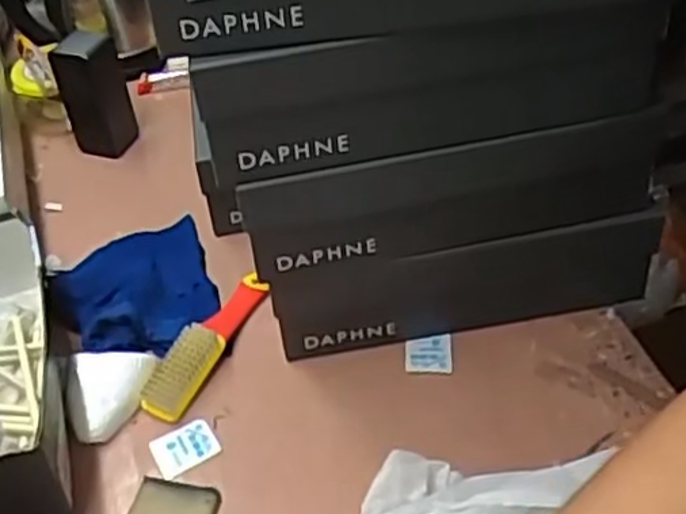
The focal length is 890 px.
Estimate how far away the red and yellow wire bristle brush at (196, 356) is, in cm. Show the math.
Opposite edges: (253, 271), (152, 417)
Real span across the view ≈ 14.5 cm
Apparent span = sqrt((253 - 152)^2 + (417 - 271)^2) = 178 px
Distance from the camera = focal length * real span / apparent span = 890 * 14.5 / 178 = 72.5 cm
